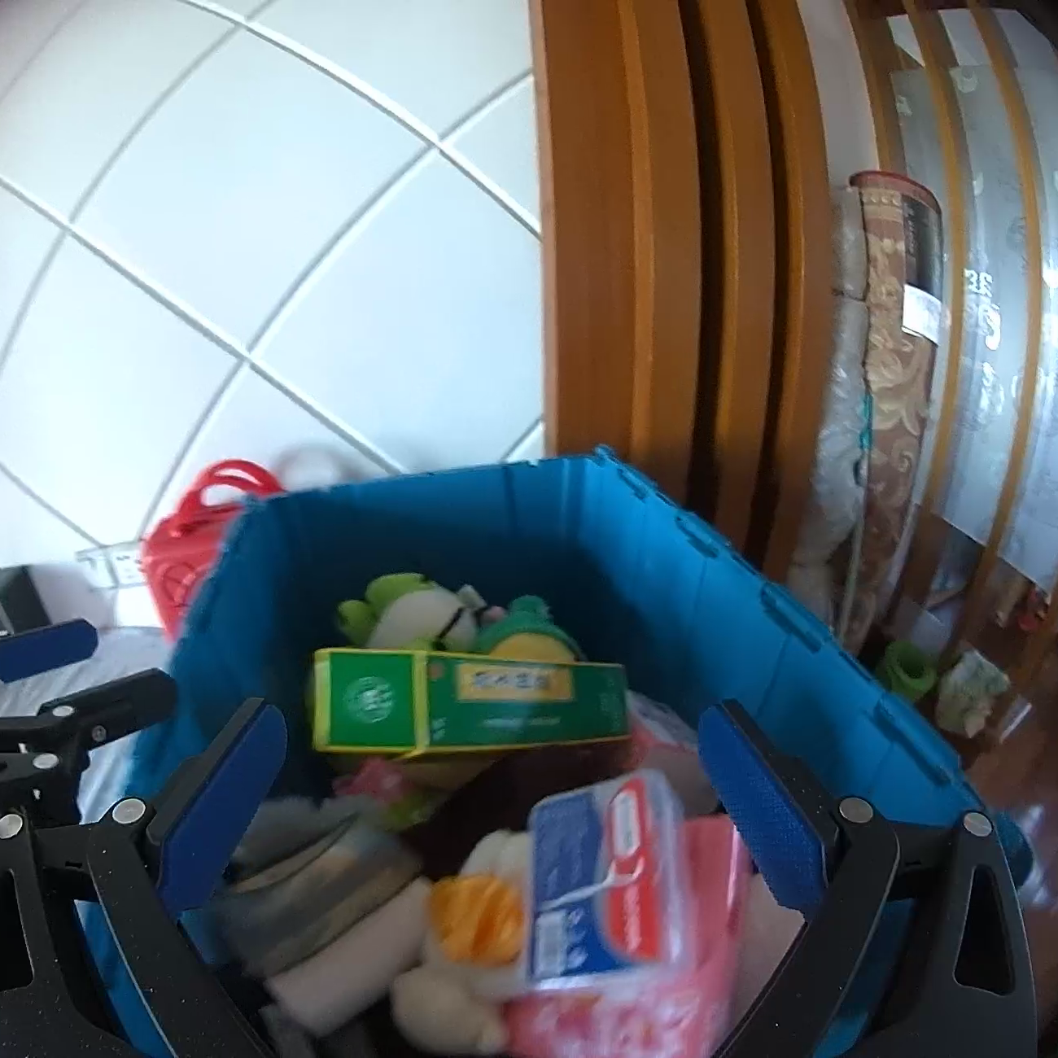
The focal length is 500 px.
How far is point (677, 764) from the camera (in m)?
0.291
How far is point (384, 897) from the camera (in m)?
0.192
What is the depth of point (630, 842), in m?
0.145
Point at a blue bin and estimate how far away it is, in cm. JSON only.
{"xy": [706, 585], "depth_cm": 34.6}
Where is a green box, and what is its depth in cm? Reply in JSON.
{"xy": [470, 703], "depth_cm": 25.1}
